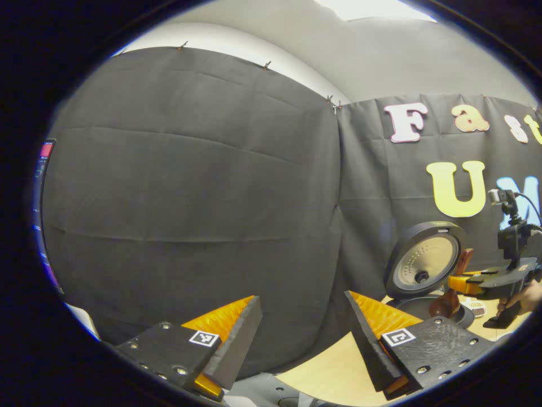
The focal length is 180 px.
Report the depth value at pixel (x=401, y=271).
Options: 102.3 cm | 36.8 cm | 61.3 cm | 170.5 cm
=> 36.8 cm
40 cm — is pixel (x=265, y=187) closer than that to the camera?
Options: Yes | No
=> No
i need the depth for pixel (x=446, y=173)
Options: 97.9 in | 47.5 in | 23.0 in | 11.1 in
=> 23.0 in
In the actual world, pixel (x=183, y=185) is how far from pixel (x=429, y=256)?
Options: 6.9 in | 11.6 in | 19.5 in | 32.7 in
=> 32.7 in
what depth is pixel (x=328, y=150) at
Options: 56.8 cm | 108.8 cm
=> 108.8 cm
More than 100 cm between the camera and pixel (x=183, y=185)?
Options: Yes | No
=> No
